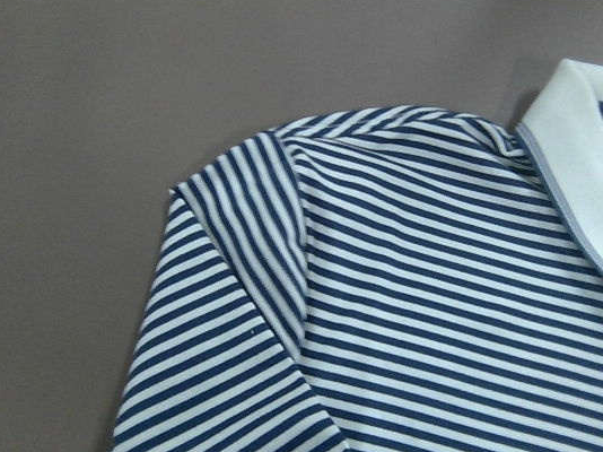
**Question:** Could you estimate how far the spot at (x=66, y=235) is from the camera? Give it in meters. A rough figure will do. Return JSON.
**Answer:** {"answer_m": 0.21}

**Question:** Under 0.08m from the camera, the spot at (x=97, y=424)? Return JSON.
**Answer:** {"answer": false}

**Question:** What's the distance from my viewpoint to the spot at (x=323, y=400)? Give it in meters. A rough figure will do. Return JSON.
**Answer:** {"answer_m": 0.20}

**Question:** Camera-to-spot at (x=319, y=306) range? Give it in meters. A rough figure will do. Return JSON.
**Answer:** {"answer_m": 0.21}

